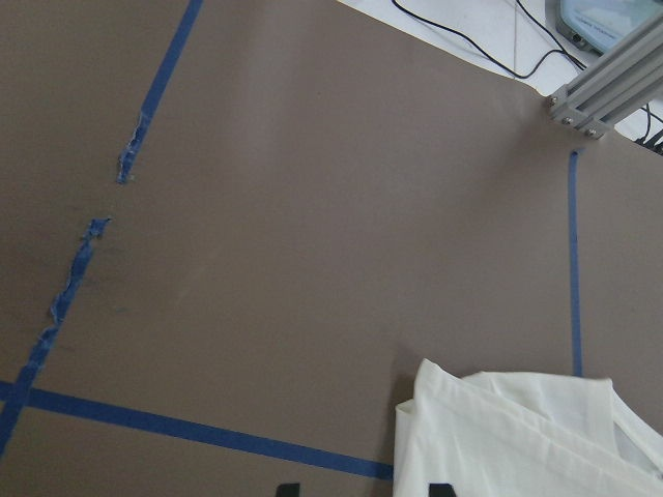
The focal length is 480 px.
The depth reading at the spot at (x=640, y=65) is 436 mm.
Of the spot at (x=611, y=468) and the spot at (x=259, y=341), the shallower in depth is the spot at (x=259, y=341).
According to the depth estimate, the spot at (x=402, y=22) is 645 mm from the camera.
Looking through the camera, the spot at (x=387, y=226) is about 394 mm away.
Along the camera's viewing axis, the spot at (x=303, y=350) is 332 mm out.
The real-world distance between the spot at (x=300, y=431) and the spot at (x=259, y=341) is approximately 64 mm.
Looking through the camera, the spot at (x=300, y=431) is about 313 mm away.
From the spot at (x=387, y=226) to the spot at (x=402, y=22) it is 384 mm.
